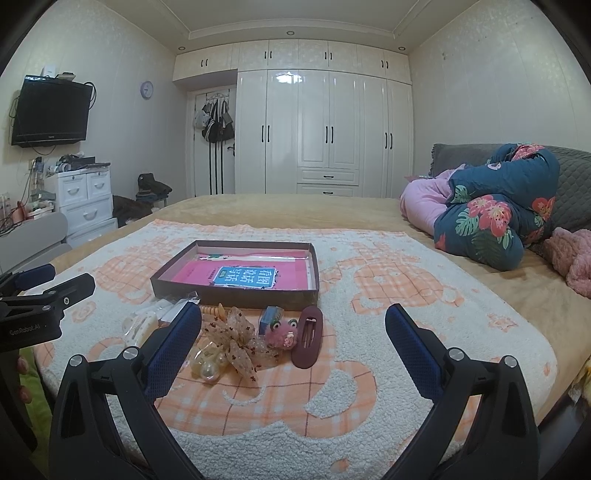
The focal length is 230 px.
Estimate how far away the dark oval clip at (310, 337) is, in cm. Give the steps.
Real size ≈ 3.1 cm
Endpoints: (297, 334), (322, 340)
Apparent size = √((322 - 297)² + (340 - 334)²) = 26 px
Distance from the camera = focal length · real size / apparent size = 230 · 3.1 / 26 = 27.4 cm
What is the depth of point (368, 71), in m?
2.258
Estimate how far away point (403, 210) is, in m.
1.060
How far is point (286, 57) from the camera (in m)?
2.226
